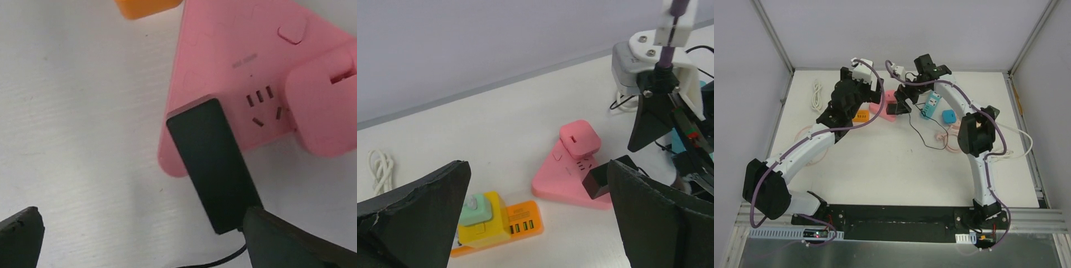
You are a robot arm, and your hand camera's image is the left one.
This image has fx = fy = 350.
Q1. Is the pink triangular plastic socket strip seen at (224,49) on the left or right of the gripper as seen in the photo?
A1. right

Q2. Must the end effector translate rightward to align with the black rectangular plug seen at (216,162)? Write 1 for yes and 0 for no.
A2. 1

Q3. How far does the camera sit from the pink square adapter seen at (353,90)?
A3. 190 millimeters

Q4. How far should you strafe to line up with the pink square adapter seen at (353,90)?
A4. right: 114 millimeters

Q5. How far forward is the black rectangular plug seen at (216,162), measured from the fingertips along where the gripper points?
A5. 39 millimeters

